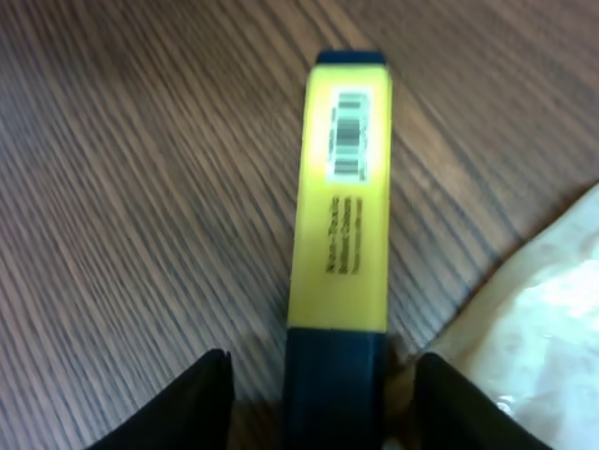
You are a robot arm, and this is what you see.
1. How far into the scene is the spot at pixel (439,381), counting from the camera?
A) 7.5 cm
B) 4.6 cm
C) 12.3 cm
A
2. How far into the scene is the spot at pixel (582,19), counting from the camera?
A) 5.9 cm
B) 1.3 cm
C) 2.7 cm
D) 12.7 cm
D
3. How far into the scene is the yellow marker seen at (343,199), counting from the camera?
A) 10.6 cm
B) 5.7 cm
A
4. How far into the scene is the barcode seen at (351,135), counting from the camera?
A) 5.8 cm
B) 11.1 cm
B
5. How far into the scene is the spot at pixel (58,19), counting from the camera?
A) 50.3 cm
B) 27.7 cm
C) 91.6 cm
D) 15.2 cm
D
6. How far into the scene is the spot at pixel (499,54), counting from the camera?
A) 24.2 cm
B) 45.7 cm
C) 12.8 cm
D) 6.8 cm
C
